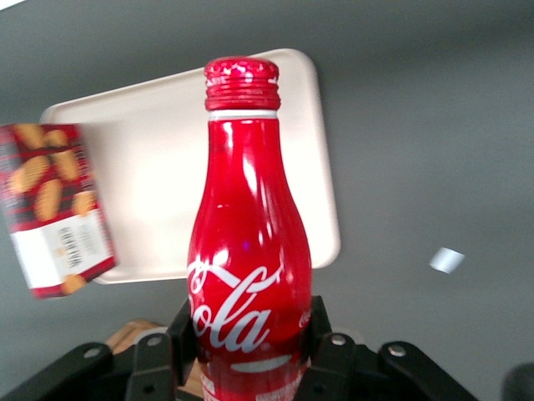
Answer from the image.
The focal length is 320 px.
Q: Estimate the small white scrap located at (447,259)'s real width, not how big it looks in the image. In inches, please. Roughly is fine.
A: 1
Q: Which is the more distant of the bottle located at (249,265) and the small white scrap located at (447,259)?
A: small white scrap
